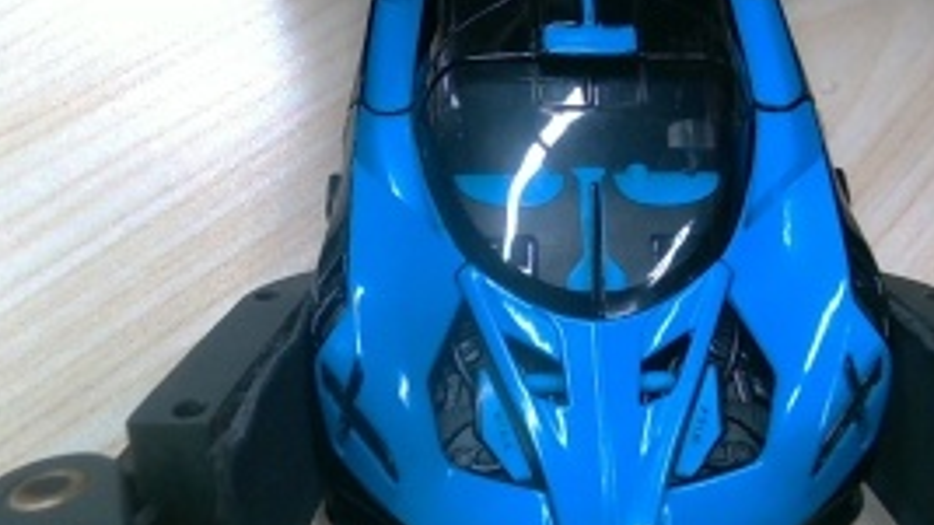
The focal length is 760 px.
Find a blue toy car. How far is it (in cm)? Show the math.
Location: (603, 358)
Endpoints: (327, 246), (865, 246)
Size in the image = 865 - 327 = 538 px
Physical size ≈ 5.9 cm
Depth = focal length * physical size / size in the image = 760 * 5.9 / 538 = 8.3 cm
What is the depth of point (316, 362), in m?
0.078
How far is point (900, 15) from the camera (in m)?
0.147
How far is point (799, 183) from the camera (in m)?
0.086
